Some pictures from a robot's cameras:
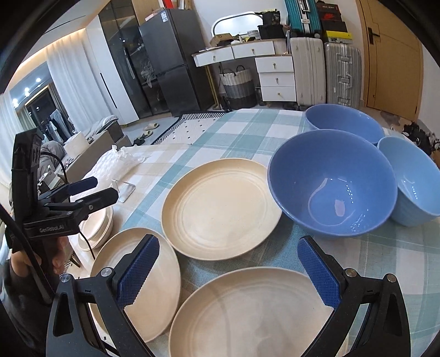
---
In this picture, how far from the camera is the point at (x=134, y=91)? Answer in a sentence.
Measured from the camera, the point at (x=134, y=91) is 1829 millimeters away.
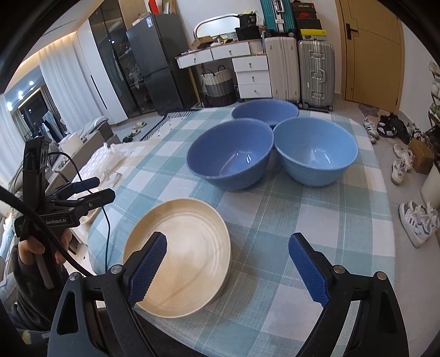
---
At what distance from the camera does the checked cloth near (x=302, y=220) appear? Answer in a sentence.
The camera sees the checked cloth near (x=302, y=220) at a depth of 247 millimeters.
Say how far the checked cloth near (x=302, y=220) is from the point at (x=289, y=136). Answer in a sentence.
The Euclidean distance from the checked cloth near (x=302, y=220) to the point at (x=289, y=136) measures 161 millimeters.
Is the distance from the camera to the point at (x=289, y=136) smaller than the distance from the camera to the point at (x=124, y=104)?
yes
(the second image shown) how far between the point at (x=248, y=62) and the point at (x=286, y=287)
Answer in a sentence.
The actual distance between the point at (x=248, y=62) and the point at (x=286, y=287) is close to 1647 millimeters.
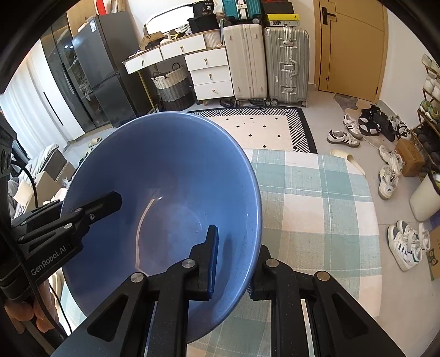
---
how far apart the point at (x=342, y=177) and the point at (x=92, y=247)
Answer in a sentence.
From the point at (x=342, y=177) to the point at (x=92, y=247) it is 395 millimeters.
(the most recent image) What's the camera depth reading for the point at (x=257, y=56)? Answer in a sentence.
Looking through the camera, the point at (x=257, y=56) is about 920 millimeters away.
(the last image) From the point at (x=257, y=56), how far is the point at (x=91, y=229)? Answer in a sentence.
Between the point at (x=257, y=56) and the point at (x=91, y=229), the distance is 1325 millimeters.
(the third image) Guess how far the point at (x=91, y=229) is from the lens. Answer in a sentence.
The z-distance from the camera to the point at (x=91, y=229) is 115 millimeters.
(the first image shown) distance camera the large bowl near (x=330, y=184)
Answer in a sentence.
Seen from the camera, the large bowl near (x=330, y=184) lies at a depth of 212 millimeters.
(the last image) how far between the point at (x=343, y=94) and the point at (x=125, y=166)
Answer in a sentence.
The estimated distance from the point at (x=125, y=166) to the point at (x=343, y=94) is 2095 millimeters.
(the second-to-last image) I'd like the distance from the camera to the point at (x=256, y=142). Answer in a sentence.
In camera coordinates, the point at (x=256, y=142) has a depth of 315 millimeters.
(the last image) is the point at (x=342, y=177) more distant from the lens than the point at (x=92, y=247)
yes
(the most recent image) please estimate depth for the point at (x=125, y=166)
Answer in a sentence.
Looking through the camera, the point at (x=125, y=166) is about 133 millimeters away.
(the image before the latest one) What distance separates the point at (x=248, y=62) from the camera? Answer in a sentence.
The camera is separated from the point at (x=248, y=62) by 1206 millimeters.
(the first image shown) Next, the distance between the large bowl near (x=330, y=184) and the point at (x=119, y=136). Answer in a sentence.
The vector from the large bowl near (x=330, y=184) to the point at (x=119, y=136) has a length of 1667 millimeters.
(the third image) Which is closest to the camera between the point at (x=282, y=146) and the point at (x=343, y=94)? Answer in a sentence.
Of the point at (x=282, y=146) and the point at (x=343, y=94), the camera is closer to the point at (x=282, y=146).
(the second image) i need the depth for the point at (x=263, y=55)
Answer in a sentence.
The range from the camera to the point at (x=263, y=55) is 1105 millimeters.
